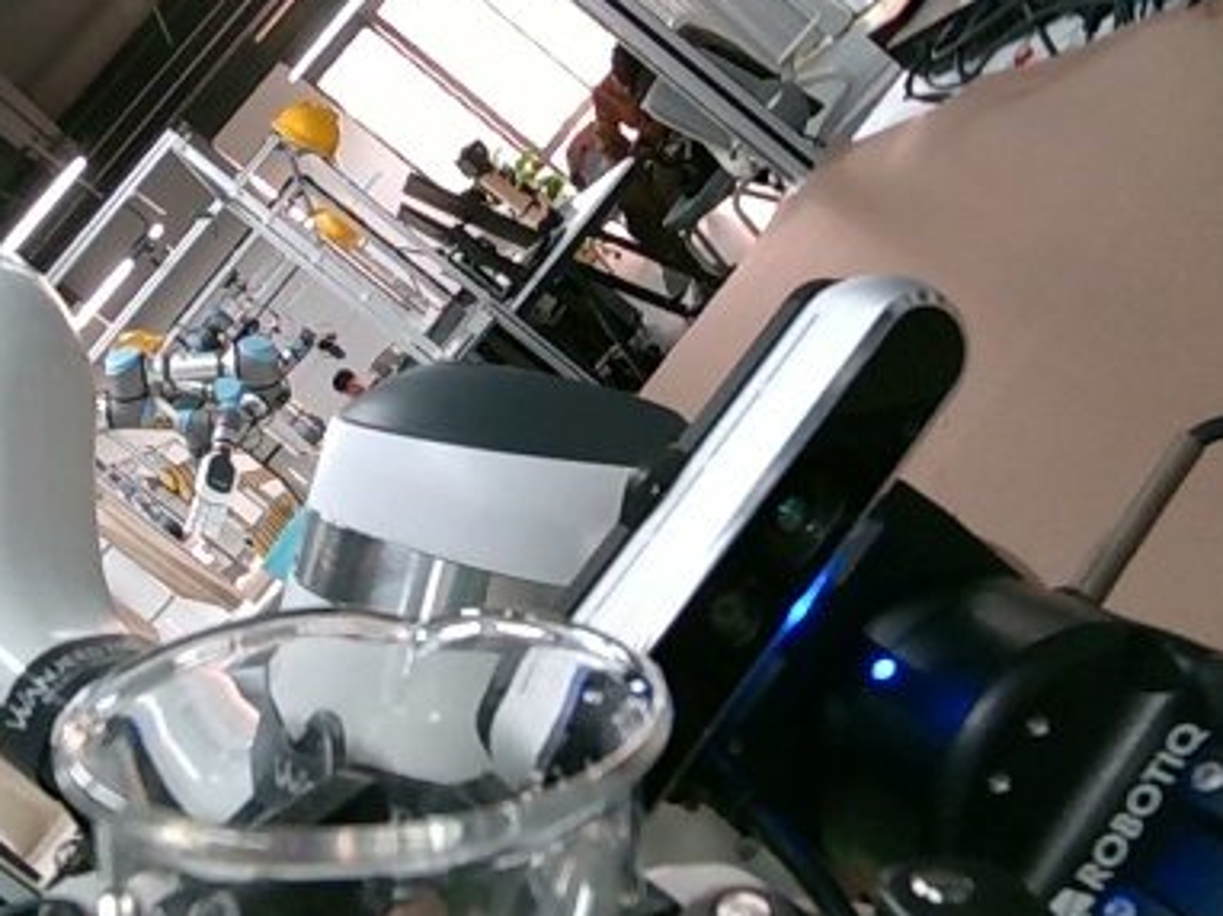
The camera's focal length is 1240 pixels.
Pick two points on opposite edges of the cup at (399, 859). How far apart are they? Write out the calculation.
True size ~ 4.7 cm
Opposite edges: (97, 859), (635, 859)
Apparent size = 635 - 97 = 538 px
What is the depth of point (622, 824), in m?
0.112
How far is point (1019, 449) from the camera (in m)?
0.597
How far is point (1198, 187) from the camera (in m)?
0.621
